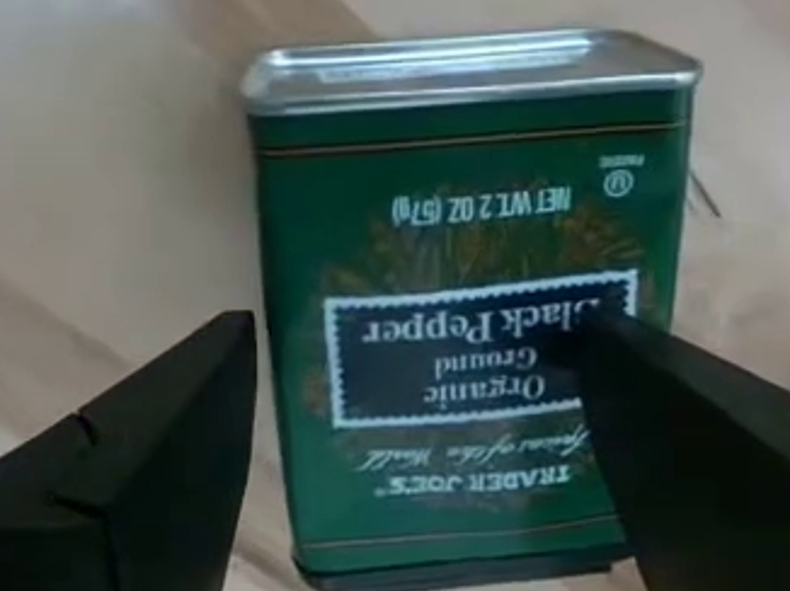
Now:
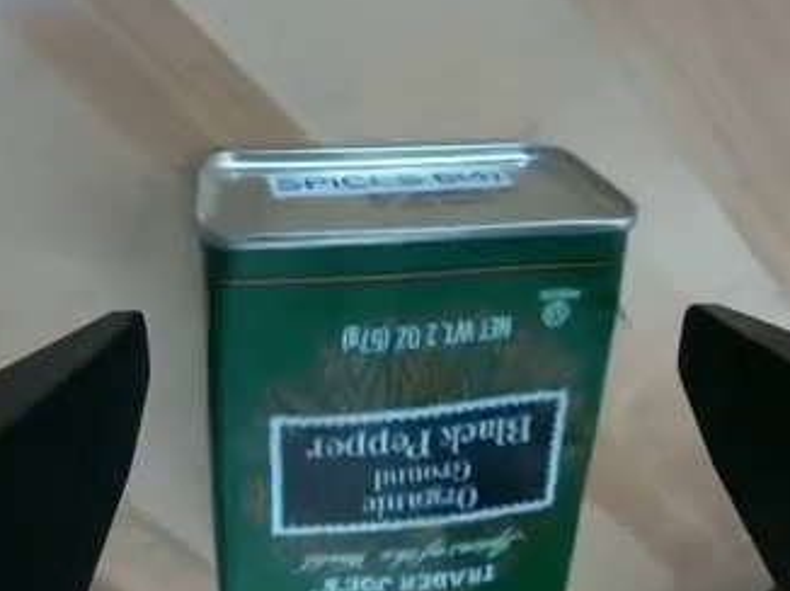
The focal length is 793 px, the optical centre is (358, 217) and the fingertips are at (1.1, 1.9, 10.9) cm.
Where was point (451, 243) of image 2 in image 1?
[500, 104]
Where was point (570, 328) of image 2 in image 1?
[635, 199]
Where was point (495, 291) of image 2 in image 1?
[551, 158]
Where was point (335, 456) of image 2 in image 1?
[392, 340]
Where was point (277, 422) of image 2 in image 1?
[331, 303]
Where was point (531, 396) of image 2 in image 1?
[597, 276]
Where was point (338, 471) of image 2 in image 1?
[396, 356]
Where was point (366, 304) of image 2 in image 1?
[414, 173]
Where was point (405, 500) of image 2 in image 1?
[469, 390]
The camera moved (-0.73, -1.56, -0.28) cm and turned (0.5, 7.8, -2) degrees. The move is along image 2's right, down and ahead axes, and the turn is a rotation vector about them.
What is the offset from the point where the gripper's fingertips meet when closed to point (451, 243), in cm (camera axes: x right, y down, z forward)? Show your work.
Same point in image 1: (500, 104)
Lens distortion: small
Without the rotation = (500, 104) rotated by (-0.5, -7.8, 2) degrees = (394, 116)
Shift in y = 116 - 243 = -127 px
Pixels from centre = 116 - 217 = -101 px
Depth = (focal length * move down - pixels from centre * move ahead) / shift = (793 * (-1.56) - (-101) * (-0.28)) / (-127) = (-1237.08 - 28.28) / (-127) = -1265.36 / (-127) = 10.0 cm
Right of the camera = (x - centre x) * depth / focal length = (451 - 358) * 10.0 / 793 = 1.2 cm
Down from the camera = (y - centre y) * depth / focal length = (243 - 217) * 10.0 / 793 = 0.3 cm
Offset = (right, down, depth) - fingertips = (1.2, 0.3, 10.0) - (1.1, 1.9, 10.9) = (0.1, -1.6, -0.9) cm
Between the fingers? maybe
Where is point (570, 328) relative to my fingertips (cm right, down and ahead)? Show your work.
Same point in image 1: (635, 199)
Lens distortion: small
Without the rotation = (635, 199) rotated by (-0.5, -7.8, 2) degrees = (519, 214)
Shift in y = 214 - 328 = -114 px
Pixels from centre = 214 - 217 = -3 px
Depth = (focal length * move down - pixels from centre * move ahead) / shift = (793 * (-1.56) - (-3) * (-0.28)) / (-114) = (-1237.08 - 0.84) / (-114) = -1237.92 / (-114) = 10.9 cm
Right of the camera = (x - centre x) * depth / focal length = (570 - 358) * 10.9 / 793 = 2.9 cm
Down from the camera = (y - centre y) * depth / focal length = (328 - 217) * 10.9 / 793 = 1.5 cm
Offset = (right, down, depth) - fingertips = (2.9, 1.5, 10.9) - (1.1, 1.9, 10.9) = (1.8, -0.4, 0.0) cm
Between the fingers? yes
